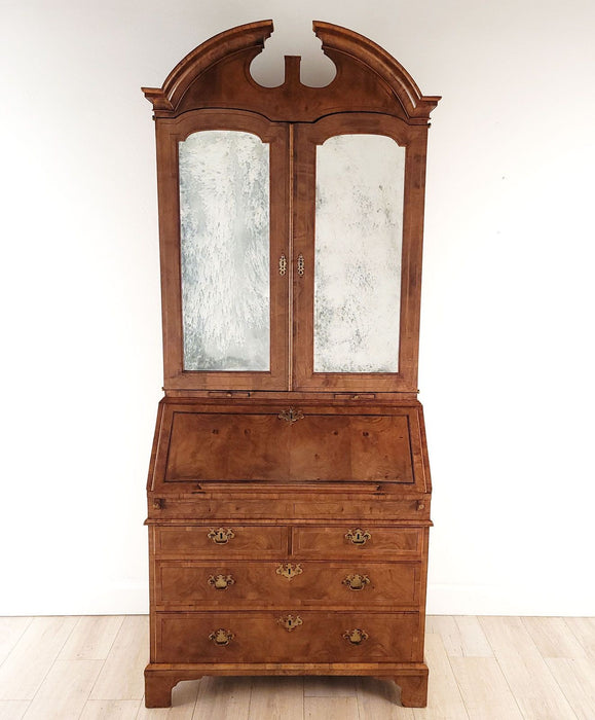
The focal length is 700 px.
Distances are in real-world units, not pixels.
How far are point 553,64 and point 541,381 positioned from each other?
1309 millimetres

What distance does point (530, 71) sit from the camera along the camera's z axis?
284 cm

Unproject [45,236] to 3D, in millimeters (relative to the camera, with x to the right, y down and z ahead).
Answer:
(-1054, -518, 2922)

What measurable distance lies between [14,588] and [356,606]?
160 cm

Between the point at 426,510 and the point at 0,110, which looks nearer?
the point at 426,510

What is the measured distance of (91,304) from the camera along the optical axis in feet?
9.76

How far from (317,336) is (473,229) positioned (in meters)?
0.93

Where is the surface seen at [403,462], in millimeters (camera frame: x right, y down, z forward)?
(370, 358, 2441)

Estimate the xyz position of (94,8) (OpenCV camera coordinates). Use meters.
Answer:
(-0.81, -1.40, 2.78)

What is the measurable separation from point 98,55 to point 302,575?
2.17 metres

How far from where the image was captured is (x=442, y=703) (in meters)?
2.54

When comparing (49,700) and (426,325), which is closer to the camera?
(49,700)

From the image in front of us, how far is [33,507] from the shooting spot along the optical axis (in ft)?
10.1

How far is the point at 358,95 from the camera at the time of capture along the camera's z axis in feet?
7.79

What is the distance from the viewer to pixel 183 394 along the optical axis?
254cm

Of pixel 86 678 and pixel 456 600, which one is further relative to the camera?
pixel 456 600

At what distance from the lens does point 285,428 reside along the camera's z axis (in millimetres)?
2490

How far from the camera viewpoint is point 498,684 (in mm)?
2652

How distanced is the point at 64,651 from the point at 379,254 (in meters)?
2.03

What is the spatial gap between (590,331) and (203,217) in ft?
5.67

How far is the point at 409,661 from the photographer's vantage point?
8.19 feet
